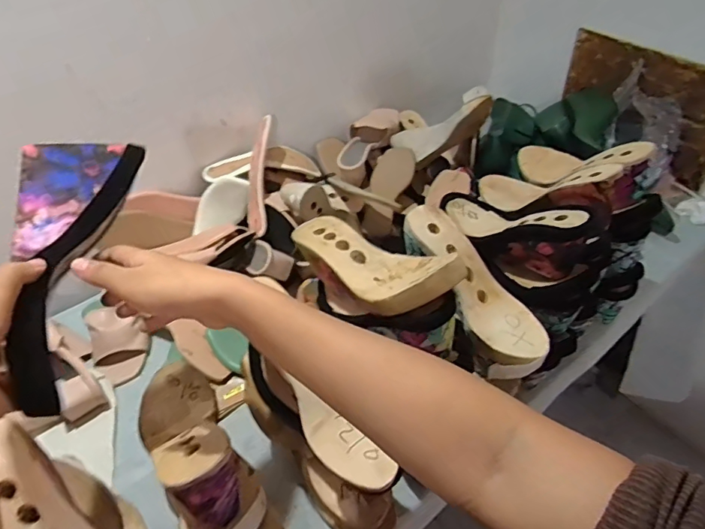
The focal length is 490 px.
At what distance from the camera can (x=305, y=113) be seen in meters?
1.03

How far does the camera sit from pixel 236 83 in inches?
36.32

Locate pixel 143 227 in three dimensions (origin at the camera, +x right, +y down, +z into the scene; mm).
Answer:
(-382, -68, 924)

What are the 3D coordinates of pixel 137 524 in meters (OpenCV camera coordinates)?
(-0.247, 0.299, 0.578)

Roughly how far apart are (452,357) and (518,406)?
241 millimetres

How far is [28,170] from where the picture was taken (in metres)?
0.40

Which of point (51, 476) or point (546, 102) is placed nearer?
point (51, 476)

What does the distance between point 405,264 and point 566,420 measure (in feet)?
4.17

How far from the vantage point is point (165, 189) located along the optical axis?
927mm

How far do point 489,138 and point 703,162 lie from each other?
43.9 centimetres

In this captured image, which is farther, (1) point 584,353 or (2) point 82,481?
(1) point 584,353

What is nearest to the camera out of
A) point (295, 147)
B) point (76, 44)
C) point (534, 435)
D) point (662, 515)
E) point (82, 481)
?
point (662, 515)

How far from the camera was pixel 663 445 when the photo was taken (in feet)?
4.55

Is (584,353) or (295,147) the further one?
(584,353)

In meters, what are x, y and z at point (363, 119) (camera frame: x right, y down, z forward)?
(0.024, -0.320, 1.092)

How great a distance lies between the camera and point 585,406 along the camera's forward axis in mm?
1492

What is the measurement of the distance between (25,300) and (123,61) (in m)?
0.62

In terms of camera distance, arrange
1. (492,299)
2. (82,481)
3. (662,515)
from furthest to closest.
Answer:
1. (492,299)
2. (82,481)
3. (662,515)

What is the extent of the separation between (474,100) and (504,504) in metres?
0.85

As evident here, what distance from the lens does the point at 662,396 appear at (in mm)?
1210

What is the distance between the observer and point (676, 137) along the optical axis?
96.4 centimetres

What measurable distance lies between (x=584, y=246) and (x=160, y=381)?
0.54 meters

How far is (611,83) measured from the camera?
3.494 feet
